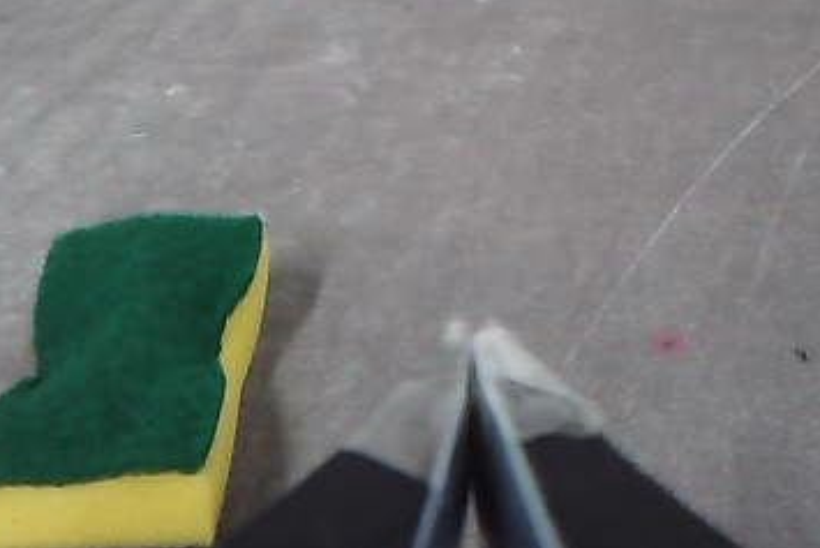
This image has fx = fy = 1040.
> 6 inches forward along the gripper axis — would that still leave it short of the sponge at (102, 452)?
nope
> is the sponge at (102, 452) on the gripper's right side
nope
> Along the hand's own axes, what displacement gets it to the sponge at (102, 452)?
3.5 inches to the left / 3.3 inches down / 4.0 inches forward
